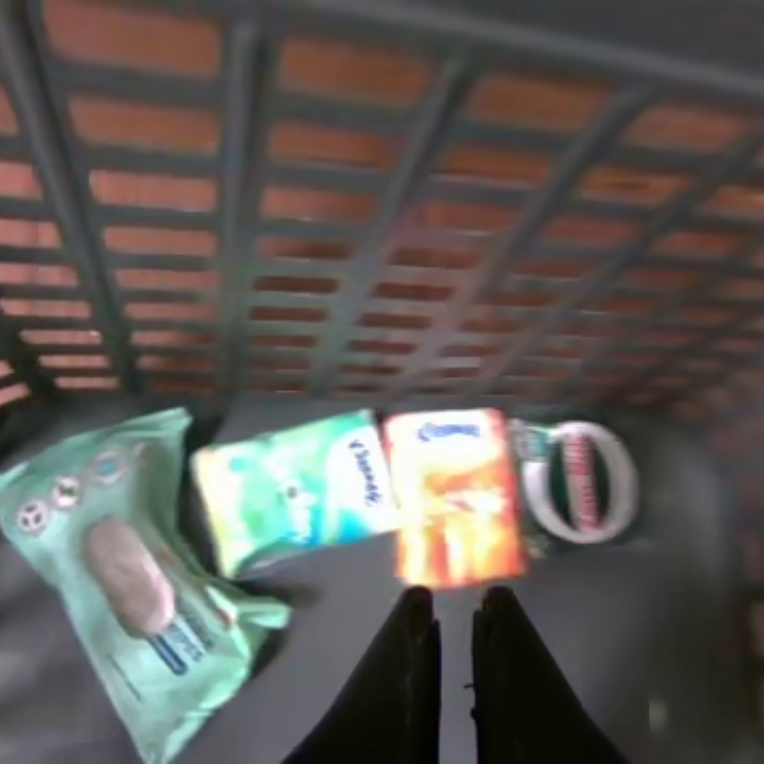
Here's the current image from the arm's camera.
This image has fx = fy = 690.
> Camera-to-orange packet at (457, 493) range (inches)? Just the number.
11.4
